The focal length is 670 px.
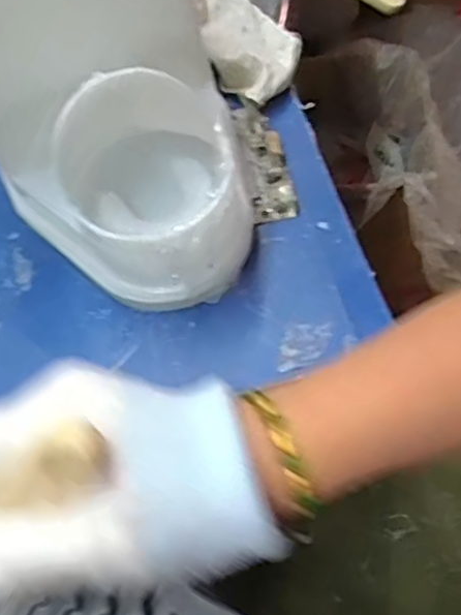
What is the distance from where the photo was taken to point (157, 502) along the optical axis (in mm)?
214

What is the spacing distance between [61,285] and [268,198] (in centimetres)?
13.5

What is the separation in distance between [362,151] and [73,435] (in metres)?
0.885

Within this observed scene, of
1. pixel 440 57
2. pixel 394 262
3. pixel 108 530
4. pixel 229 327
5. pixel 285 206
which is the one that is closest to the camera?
pixel 108 530

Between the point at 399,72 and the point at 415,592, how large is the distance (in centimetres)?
77.8

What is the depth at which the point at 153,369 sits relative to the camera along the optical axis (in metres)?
0.359

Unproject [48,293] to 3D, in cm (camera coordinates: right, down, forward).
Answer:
(-10.7, -0.9, 39.6)

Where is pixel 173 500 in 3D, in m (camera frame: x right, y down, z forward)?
(-0.018, 0.060, 0.215)

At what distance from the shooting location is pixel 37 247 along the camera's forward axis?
411 millimetres

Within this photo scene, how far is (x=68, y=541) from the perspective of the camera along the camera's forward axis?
8.37 inches

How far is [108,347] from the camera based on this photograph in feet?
1.216

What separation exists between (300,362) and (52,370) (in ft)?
0.438

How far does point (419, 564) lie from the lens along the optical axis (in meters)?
0.389

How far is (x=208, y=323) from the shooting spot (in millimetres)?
375

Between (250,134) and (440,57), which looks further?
(440,57)

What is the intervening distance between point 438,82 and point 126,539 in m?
1.223

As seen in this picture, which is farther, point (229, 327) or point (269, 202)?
point (269, 202)

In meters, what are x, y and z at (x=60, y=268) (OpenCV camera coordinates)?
(-0.101, -0.024, 0.402)

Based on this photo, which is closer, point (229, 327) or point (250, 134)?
point (229, 327)

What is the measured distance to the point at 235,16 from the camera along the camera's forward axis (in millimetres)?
478

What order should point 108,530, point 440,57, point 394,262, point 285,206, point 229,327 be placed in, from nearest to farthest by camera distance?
point 108,530 → point 229,327 → point 285,206 → point 394,262 → point 440,57

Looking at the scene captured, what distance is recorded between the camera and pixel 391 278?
1.008 meters

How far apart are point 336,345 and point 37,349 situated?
16.4 centimetres
